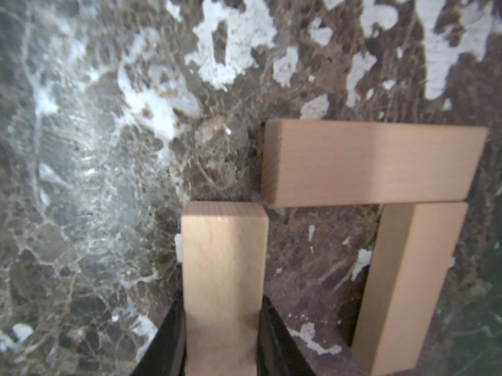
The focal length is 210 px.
Euclidean distance to the building block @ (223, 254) from fingertips (centimeters): 3.5
